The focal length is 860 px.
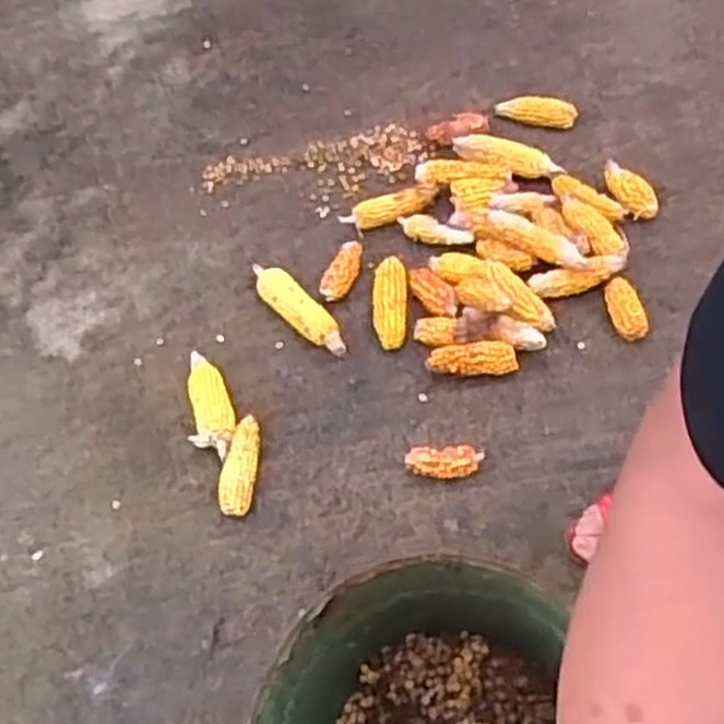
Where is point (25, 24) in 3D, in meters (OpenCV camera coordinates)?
(-0.592, -0.600, 1.513)

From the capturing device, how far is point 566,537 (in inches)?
40.18

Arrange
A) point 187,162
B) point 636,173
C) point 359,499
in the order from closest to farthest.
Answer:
point 359,499, point 636,173, point 187,162

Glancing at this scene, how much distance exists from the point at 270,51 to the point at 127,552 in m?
0.855

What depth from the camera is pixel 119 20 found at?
150.5 cm

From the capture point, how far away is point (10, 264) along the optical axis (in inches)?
51.50

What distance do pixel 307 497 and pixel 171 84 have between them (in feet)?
2.465

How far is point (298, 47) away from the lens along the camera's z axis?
1.458m

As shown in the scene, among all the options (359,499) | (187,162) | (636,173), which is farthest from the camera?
(187,162)

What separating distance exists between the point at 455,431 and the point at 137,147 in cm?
69.4

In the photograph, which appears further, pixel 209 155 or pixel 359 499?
pixel 209 155

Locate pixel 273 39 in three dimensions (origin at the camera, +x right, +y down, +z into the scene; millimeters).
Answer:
(-152, -561, 1463)

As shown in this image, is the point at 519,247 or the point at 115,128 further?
the point at 115,128

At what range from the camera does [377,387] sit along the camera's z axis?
1169mm

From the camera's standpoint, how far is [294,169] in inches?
53.10

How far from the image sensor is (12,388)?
3.994ft

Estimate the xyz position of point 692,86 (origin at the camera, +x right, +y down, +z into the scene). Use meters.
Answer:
(0.533, -0.444, 1.328)

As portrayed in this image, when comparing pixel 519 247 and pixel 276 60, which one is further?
pixel 276 60

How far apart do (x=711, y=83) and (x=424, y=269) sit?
1.895 ft

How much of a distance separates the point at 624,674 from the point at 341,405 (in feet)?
2.781

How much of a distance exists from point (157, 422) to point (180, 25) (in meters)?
0.741

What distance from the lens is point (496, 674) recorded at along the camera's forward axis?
0.883 m

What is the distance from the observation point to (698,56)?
53.10 inches
